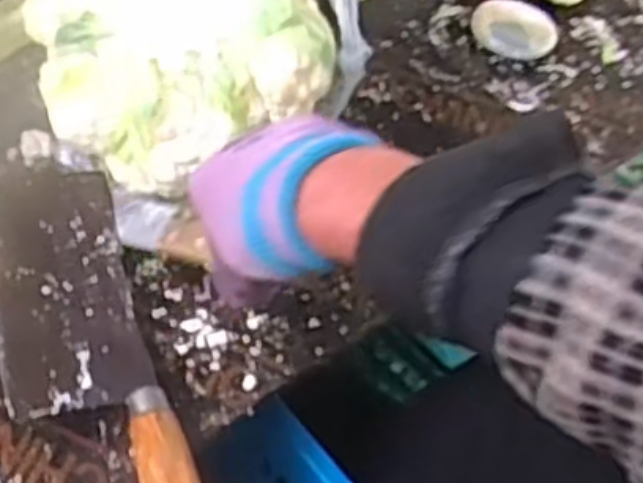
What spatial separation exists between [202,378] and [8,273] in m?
0.132

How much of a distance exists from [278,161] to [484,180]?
107mm

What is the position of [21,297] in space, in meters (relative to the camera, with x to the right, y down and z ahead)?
(-0.177, 0.033, 0.562)

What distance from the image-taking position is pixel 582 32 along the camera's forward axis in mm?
931

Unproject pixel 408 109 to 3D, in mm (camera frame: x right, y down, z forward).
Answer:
(64, -101, 795)

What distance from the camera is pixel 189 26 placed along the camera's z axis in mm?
588

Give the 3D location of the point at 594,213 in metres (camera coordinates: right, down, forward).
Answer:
(0.099, -0.010, 0.392)

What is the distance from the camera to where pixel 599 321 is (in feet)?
1.229

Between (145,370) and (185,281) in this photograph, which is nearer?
(145,370)

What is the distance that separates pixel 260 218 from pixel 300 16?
195 millimetres

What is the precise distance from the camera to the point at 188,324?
603mm

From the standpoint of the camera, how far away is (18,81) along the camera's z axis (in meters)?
0.706

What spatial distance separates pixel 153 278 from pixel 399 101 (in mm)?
276

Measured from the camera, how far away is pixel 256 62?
0.590 m

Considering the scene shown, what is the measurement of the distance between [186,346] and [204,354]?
0.012m

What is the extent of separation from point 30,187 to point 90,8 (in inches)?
4.70

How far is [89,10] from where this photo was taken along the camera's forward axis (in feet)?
1.915

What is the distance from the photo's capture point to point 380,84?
0.802m

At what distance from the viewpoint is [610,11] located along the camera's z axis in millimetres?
958
